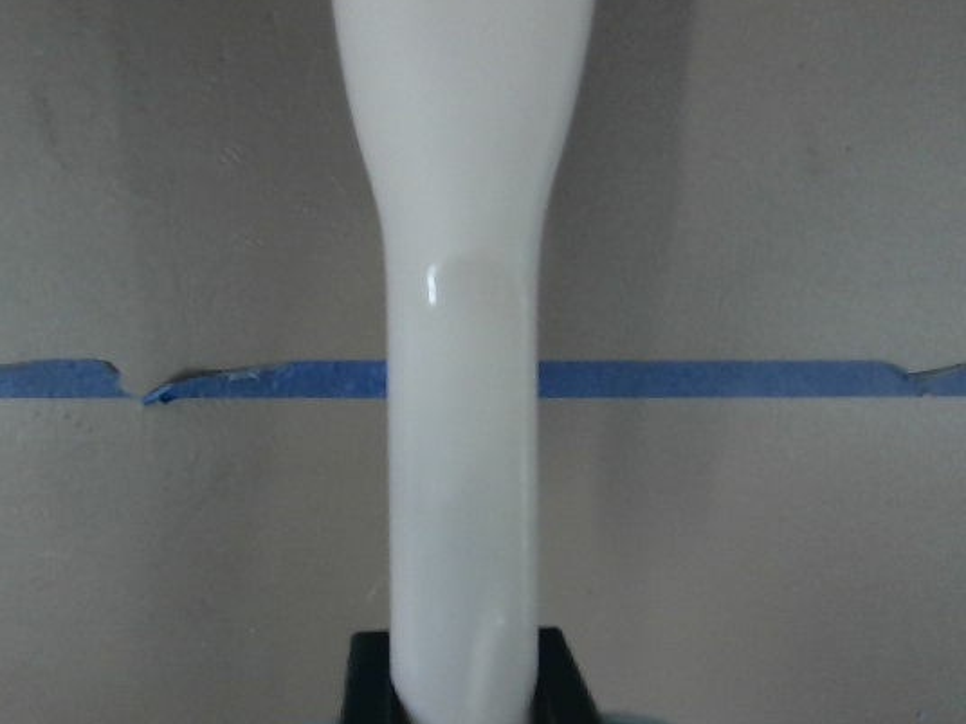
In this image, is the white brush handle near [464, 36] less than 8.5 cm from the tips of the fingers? no
